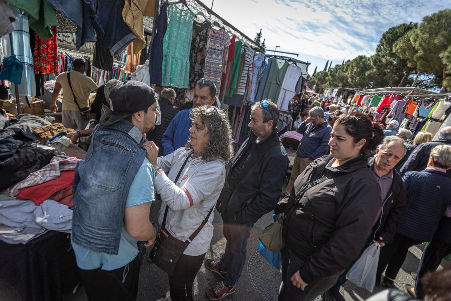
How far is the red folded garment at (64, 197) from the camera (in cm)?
212.3
